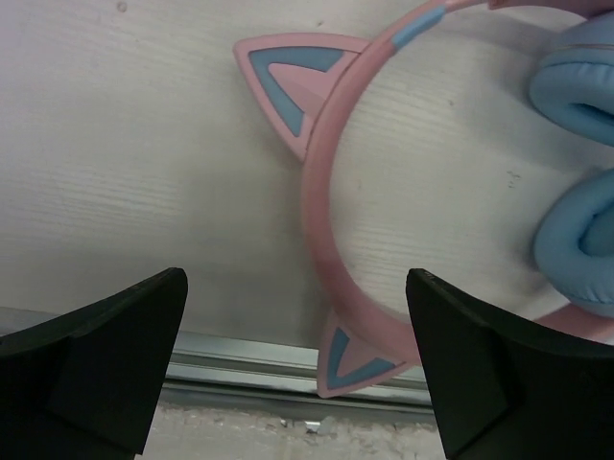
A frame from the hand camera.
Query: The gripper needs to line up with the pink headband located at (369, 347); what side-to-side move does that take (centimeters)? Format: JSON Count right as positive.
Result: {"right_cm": 3.6}
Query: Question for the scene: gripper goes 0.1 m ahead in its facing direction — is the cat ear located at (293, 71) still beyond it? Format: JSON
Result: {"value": false}
